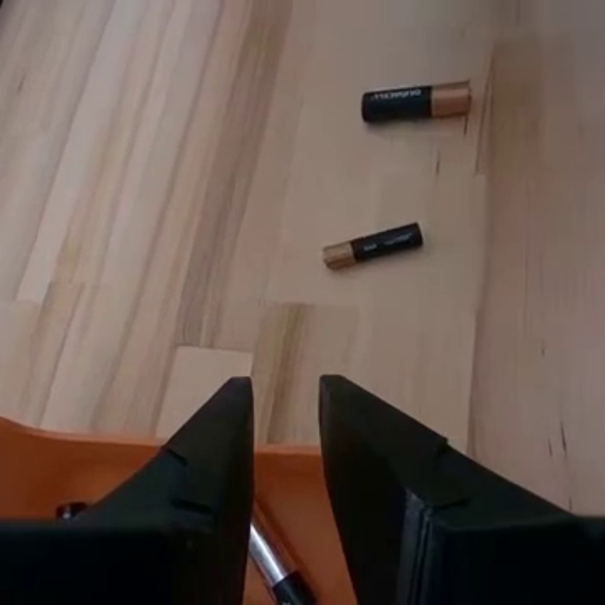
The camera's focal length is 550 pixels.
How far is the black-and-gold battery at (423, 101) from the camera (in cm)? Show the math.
Actual size ≈ 4.9 cm
Edge pixels: (361, 108), (471, 97)
Apparent size = √((471 - 361)² + (108 - 97)²) = 111 px
Distance = focal length × actual size / apparent size = 550 × 4.9 / 111 = 24.3 cm
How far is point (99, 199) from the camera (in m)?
0.329
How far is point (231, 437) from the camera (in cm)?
7.7
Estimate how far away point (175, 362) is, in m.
0.268
